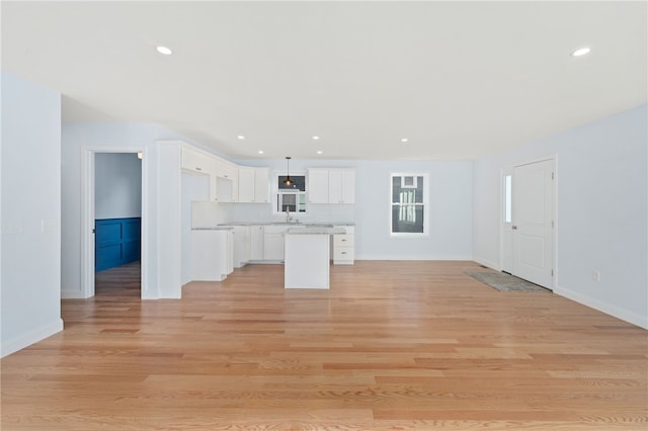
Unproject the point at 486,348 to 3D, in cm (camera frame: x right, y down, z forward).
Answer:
(143, 117, 261)

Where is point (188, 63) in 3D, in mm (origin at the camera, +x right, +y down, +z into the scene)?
(-1068, -1204, 2340)

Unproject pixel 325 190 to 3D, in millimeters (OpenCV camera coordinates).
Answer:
(35, -572, 6832)

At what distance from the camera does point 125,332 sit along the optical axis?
9.60 ft

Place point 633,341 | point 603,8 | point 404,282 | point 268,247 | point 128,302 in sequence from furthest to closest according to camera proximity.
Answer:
1. point 268,247
2. point 404,282
3. point 128,302
4. point 633,341
5. point 603,8

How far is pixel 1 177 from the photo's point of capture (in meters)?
2.50

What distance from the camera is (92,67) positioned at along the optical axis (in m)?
2.43

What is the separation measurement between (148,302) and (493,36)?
4576 mm

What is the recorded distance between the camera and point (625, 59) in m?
2.22

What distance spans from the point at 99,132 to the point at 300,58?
11.2 feet

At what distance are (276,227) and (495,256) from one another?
4.61m

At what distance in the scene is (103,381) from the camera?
6.84 feet

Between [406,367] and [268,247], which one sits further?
[268,247]

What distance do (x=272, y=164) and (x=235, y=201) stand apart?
1366 mm

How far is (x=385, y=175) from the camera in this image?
7.13 meters

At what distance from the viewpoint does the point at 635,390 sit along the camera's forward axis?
203 centimetres

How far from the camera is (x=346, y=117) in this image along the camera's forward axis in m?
3.70

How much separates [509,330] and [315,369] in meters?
2.10

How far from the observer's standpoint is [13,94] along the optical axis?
2.58 meters

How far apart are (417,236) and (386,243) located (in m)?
0.78

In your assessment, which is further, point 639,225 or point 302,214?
point 302,214

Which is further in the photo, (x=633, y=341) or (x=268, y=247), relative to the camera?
(x=268, y=247)

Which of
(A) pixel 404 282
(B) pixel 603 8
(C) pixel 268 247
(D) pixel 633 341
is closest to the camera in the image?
(B) pixel 603 8
